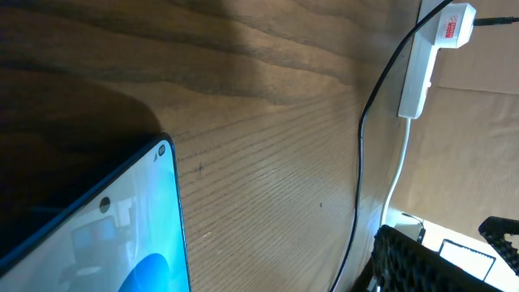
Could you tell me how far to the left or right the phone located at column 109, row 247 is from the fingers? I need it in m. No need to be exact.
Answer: Should be 0.04 m to the left.
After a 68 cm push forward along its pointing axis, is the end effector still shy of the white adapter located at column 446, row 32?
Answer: no
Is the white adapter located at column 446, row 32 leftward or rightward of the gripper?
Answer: Should be right.
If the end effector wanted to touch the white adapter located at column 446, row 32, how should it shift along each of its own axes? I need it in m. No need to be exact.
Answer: The gripper should go 0.23 m to the right, 0.06 m up and 0.28 m forward.
